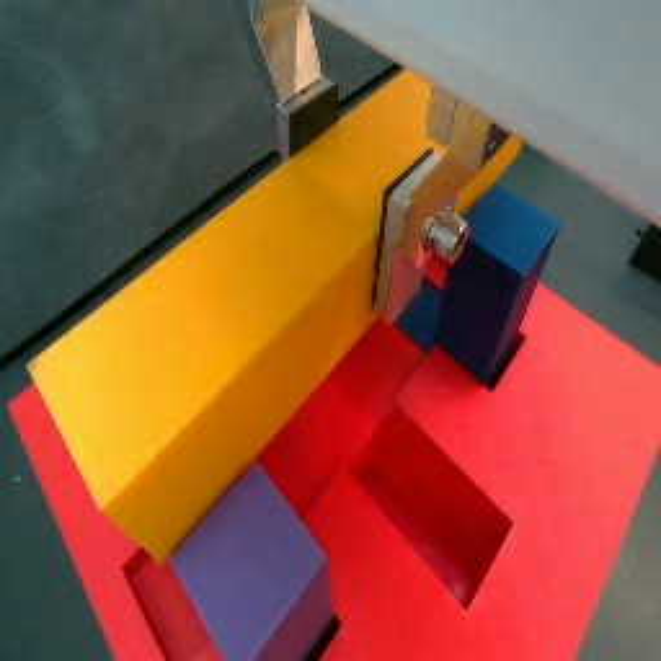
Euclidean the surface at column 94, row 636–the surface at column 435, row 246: 21.0 centimeters
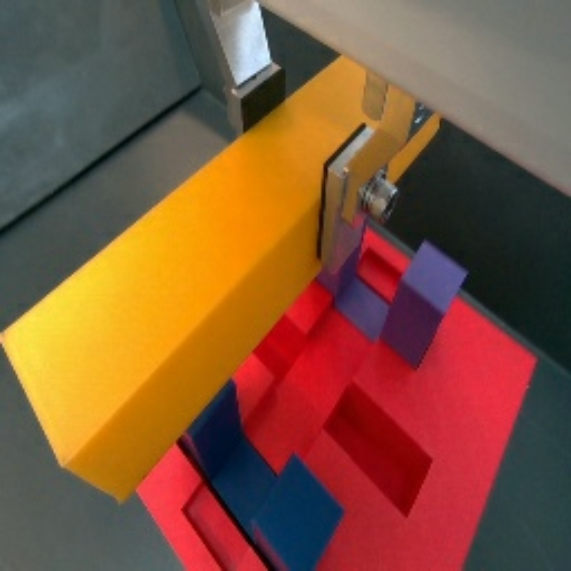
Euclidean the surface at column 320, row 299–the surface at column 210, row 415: 12.3 centimeters
